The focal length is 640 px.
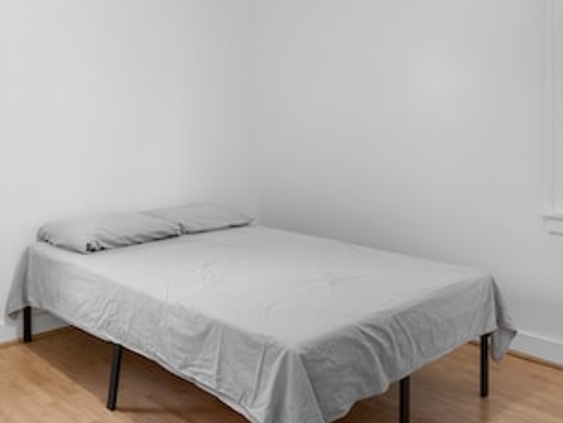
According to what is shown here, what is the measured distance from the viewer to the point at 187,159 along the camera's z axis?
424cm

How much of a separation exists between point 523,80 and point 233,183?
2052 mm

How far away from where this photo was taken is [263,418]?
2.15m

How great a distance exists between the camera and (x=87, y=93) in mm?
3638

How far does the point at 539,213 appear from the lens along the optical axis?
11.2 ft

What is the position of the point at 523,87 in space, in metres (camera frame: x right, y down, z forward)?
(1.24, -0.65, 3.37)

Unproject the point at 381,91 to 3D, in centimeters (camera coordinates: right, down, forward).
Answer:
(60, -75, 393)

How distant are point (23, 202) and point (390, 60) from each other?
7.57 ft

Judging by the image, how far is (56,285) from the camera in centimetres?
316

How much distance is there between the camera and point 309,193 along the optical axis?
4.41m

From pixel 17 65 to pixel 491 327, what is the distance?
2704 mm

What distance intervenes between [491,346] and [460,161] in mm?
1049

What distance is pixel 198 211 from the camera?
154 inches

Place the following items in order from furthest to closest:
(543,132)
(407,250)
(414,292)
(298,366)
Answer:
1. (407,250)
2. (543,132)
3. (414,292)
4. (298,366)

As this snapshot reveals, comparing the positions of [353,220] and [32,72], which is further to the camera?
[353,220]

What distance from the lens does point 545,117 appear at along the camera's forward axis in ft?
10.8

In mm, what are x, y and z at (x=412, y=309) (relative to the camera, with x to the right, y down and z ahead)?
(487, 360, 2540)

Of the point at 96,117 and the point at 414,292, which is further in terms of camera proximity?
the point at 96,117

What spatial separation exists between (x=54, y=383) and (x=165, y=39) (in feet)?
7.16

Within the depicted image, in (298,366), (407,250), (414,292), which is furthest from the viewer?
(407,250)

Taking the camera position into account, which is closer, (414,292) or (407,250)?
(414,292)

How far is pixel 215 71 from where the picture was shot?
4365 mm

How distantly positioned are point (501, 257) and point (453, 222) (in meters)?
0.31
